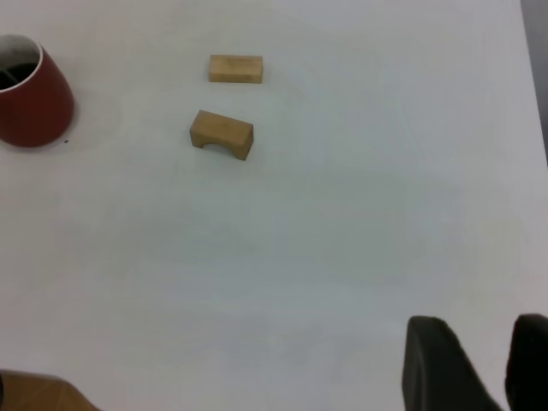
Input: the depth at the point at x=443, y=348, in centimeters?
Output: 10.5 centimeters
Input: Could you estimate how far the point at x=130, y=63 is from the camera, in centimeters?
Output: 59.1 centimeters
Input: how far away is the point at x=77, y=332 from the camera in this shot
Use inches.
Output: 17.9 inches
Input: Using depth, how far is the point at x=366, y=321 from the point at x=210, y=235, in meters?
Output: 0.164 meters
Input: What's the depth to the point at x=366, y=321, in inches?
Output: 18.1 inches
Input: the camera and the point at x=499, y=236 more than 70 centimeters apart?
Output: no
